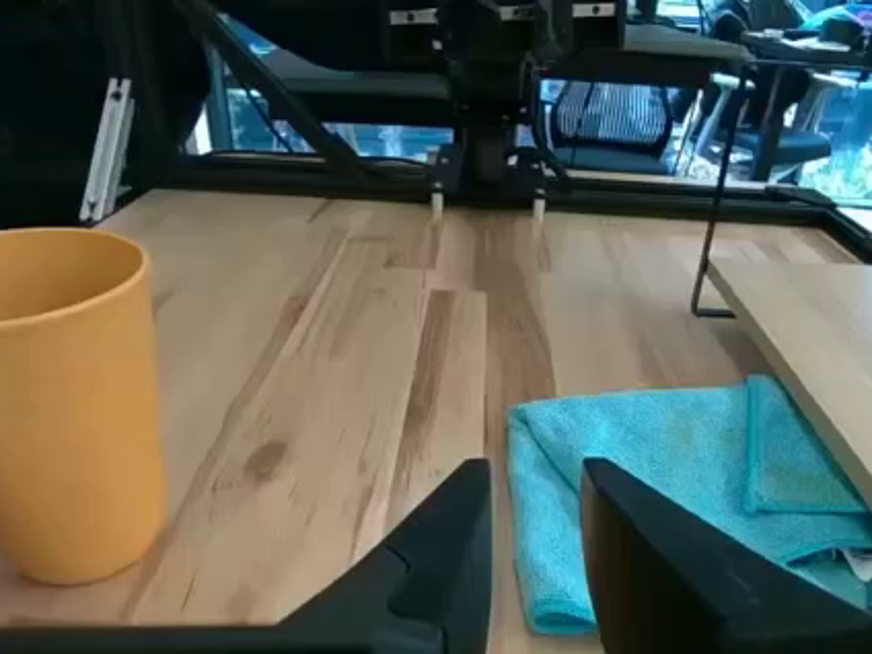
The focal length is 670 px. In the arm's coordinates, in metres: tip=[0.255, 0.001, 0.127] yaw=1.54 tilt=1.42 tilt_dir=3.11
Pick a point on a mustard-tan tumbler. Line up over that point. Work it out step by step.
Mustard-tan tumbler: pixel (54, 424)
Where the gripper would land: below the picture
Gap right in the picture ≈ -0.147 m
Gap up in the picture ≈ 0.092 m
Picture right, in the arm's axes = (cos(yaw), sin(yaw)) = (cos(1.54), sin(1.54)) = (0.031, 1.000)
Picture up, in the arm's axes = (-sin(yaw), cos(yaw)) = (-1.000, 0.031)
Move = gap right × picture right + gap up × picture up = -0.147 × (0.031, 1.000) + 0.092 × (-1.000, 0.031) = (-0.097, -0.144) m
New position = tip + move = (0.255, 0.001) + (-0.097, -0.144) = (0.158, -0.143) m
Length of the move = √((-0.097)² + (-0.144)²) = 0.174 m
Lined up already (within 0.02 m)? 0.174 ≥ 0.02, so no
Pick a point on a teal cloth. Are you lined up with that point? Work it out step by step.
Teal cloth: pixel (671, 434)
Where the gripper would land: below the picture
Gap right in the picture ≈ 0.095 m
Gap up in the picture ≈ 0.204 m
Picture right, in the arm's axes = (cos(yaw), sin(yaw)) = (cos(1.54), sin(1.54)) = (0.031, 1.000)
Picture up, in the arm's axes = (-sin(yaw), cos(yaw)) = (-1.000, 0.031)
Move = gap right × picture right + gap up × picture up = 0.095 × (0.031, 1.000) + 0.204 × (-1.000, 0.031) = (-0.201, 0.101) m
New position = tip + move = (0.255, 0.001) + (-0.201, 0.101) = (0.054, 0.102) m
Length of the move = √((-0.201)² + 0.101²) = 0.225 m
Lined up (within 0.02 m)? 0.225 ≥ 0.02, so no
